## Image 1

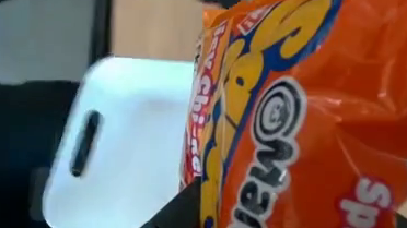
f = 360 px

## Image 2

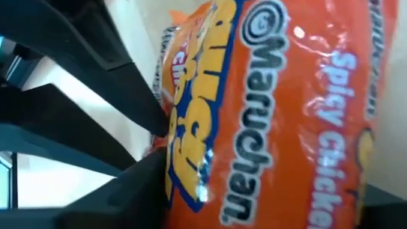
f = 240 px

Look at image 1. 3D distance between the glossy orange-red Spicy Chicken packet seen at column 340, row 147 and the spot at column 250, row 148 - 1.6 centimeters.
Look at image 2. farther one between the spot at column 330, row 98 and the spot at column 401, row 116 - The spot at column 401, row 116.
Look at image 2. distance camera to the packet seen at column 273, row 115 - 5.5 centimeters.
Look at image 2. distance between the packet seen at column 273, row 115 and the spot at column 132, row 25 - 16.5 centimeters.
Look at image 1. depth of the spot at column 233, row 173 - 6.7 centimeters.
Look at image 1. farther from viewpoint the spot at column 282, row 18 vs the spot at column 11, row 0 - The spot at column 11, row 0.
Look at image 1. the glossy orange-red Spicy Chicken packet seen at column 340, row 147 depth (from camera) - 5.5 centimeters.
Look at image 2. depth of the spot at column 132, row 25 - 18.7 centimeters.
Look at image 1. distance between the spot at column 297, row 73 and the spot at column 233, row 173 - 2.2 centimeters.
